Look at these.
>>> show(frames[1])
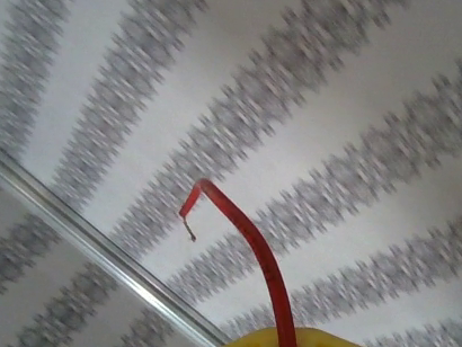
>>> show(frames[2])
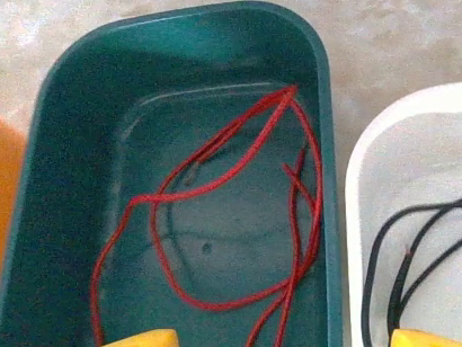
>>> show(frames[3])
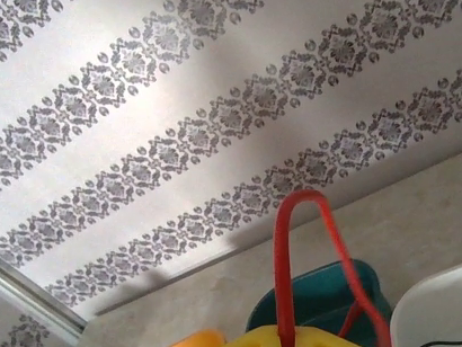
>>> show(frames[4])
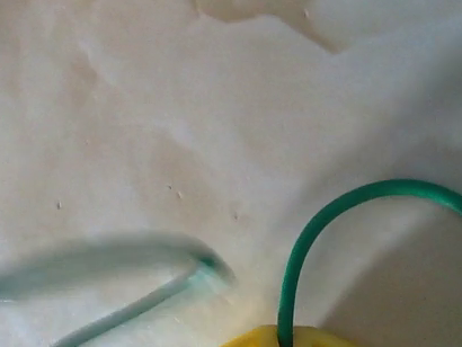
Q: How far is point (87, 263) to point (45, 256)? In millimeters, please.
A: ~17 millimetres
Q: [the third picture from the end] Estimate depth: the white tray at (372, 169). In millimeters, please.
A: That's 205 millimetres.
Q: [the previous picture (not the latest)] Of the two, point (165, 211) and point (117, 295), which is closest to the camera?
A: Point (165, 211) is in front.
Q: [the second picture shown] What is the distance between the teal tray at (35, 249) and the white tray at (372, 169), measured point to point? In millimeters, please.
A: The distance is about 177 millimetres.
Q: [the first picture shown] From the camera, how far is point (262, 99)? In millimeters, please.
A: Estimated at 477 millimetres.
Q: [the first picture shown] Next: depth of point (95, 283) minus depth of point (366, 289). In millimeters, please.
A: 252 millimetres farther.
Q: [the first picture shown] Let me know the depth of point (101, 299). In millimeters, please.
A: Looks like 821 millimetres.
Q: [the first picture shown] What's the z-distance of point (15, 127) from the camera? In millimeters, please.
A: Roughly 767 millimetres.
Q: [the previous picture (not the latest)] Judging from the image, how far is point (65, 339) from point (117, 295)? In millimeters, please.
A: About 159 millimetres.
